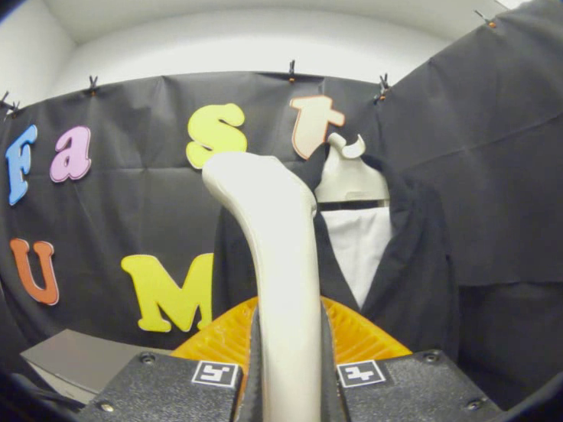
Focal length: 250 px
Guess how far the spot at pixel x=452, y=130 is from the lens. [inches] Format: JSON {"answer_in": 19.6}
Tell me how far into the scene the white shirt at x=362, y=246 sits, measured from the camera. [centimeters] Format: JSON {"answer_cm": 36.1}
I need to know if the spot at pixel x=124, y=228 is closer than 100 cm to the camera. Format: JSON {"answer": true}
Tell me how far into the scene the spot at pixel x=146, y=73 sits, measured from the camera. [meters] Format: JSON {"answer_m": 0.696}
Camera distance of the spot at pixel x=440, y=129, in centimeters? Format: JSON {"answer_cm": 53.8}
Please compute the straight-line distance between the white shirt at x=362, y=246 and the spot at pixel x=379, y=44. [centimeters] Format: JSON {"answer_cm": 113.7}
